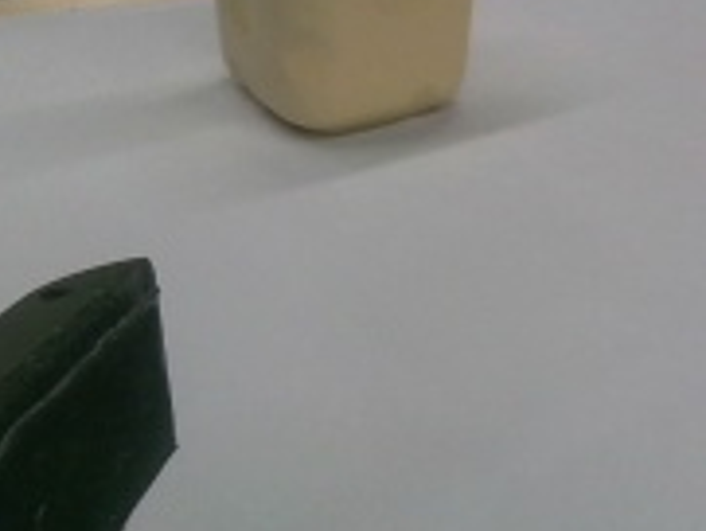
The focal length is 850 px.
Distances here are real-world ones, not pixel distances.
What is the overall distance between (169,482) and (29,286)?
8.6 centimetres

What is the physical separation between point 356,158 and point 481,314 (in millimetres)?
96

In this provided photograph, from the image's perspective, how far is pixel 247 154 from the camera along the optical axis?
0.312 metres

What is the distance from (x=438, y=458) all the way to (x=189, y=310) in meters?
0.084

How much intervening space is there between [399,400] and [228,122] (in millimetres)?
160

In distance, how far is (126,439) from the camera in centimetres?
8.8

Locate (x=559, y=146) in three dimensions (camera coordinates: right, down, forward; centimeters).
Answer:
(8.0, -4.6, 31.8)

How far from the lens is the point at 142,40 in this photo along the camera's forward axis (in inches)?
15.64

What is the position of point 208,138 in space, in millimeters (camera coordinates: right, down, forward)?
(-52, -47, 321)

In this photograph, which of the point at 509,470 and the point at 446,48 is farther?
the point at 446,48

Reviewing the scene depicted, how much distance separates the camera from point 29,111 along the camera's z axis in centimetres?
33.7

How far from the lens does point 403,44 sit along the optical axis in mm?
309

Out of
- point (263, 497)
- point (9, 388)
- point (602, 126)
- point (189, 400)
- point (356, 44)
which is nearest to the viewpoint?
point (9, 388)

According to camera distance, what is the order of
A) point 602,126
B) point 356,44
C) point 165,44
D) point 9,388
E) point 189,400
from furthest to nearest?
point 165,44, point 602,126, point 356,44, point 189,400, point 9,388

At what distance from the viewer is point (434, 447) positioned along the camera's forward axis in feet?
0.647

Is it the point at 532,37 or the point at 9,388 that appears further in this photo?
the point at 532,37

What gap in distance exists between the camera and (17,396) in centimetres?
7.3

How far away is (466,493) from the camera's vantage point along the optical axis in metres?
0.186

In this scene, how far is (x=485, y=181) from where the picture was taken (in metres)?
0.295

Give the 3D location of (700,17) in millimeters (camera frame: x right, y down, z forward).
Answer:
(193, -139, 446)

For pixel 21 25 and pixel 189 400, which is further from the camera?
pixel 21 25

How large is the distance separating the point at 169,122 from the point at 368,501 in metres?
0.193

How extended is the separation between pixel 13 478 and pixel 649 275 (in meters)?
0.215
